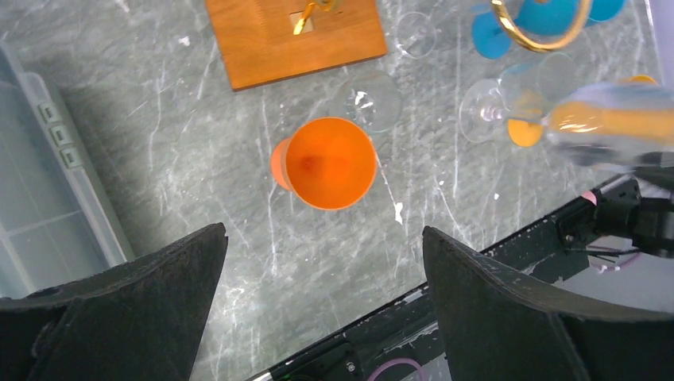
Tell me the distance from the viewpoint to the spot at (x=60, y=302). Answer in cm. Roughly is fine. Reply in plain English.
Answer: The spot at (x=60, y=302) is at a depth of 7 cm.
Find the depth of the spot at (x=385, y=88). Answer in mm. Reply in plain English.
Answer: From where the picture was taken, the spot at (x=385, y=88) is about 484 mm away.
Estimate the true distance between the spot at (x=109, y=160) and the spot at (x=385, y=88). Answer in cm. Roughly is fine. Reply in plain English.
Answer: The real-world distance between the spot at (x=109, y=160) and the spot at (x=385, y=88) is approximately 36 cm.
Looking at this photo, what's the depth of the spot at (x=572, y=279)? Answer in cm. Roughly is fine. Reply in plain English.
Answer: The camera is separated from the spot at (x=572, y=279) by 62 cm.
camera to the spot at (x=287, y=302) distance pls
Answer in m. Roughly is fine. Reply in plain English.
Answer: The spot at (x=287, y=302) appears at a camera distance of 0.47 m.
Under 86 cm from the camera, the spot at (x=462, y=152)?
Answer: yes
